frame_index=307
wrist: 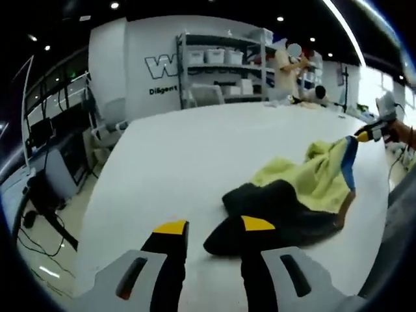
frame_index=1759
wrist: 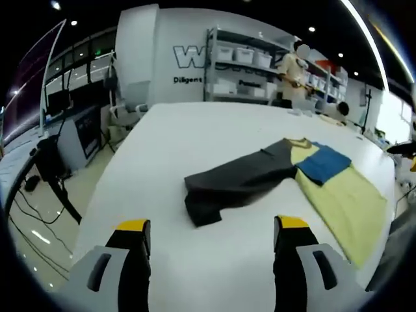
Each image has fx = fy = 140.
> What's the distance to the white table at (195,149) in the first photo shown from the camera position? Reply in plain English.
The depth is 0.397 m.
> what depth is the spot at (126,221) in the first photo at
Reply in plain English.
Its depth is about 0.185 m.
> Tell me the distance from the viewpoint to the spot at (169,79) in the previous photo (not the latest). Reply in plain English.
Estimated at 2.195 m.
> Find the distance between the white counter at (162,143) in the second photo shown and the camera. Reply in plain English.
Somewhere near 0.365 m.
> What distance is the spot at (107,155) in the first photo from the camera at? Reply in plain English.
Looks like 1.725 m.
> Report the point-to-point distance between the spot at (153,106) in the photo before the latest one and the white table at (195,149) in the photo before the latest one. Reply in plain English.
About 2.325 m apart.
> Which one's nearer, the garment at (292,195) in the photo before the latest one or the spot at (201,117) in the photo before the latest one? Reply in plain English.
It's the garment at (292,195) in the photo before the latest one.
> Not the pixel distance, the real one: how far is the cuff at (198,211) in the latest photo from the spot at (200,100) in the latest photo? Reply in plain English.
Straight line: 2.593 m.
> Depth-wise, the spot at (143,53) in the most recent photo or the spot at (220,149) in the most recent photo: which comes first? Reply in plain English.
That's the spot at (220,149) in the most recent photo.
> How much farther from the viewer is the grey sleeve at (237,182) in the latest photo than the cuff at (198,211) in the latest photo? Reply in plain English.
0.062 m, approximately.
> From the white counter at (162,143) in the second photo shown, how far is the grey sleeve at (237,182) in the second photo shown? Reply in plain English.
0.238 m
